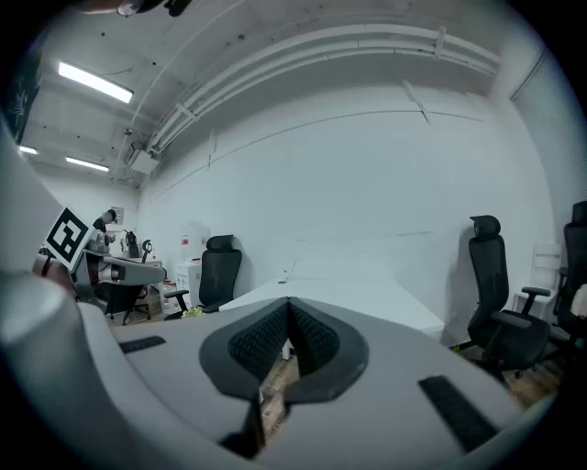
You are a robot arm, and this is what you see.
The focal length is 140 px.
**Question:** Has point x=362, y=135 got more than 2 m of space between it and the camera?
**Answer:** No.

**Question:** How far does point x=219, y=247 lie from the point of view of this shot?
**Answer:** 1.29 m.

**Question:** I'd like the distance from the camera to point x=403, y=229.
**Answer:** 0.83 m.

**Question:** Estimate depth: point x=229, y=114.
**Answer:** 1.64 m.

